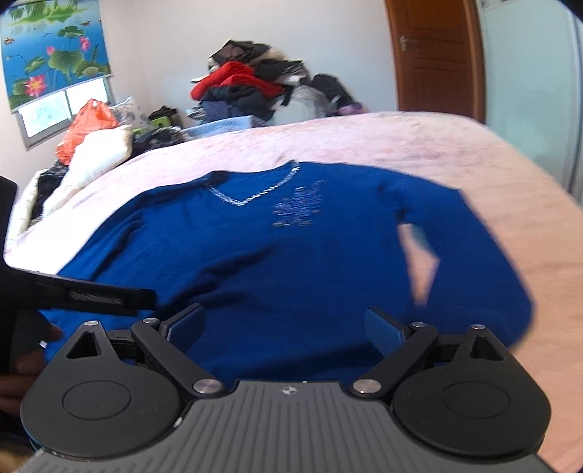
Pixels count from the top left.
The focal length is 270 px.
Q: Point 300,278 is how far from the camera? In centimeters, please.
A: Point 300,278 has a depth from the camera of 24.0 cm.
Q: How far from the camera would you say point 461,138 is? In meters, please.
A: Looking through the camera, point 461,138 is about 0.496 m away.
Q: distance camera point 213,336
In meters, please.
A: Along the camera's viewing axis, point 213,336 is 0.202 m out.
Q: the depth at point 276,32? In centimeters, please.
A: The camera sees point 276,32 at a depth of 192.4 cm.
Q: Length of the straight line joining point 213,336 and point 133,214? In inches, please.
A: Between point 213,336 and point 133,214, the distance is 12.3 in.
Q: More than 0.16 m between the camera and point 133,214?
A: yes
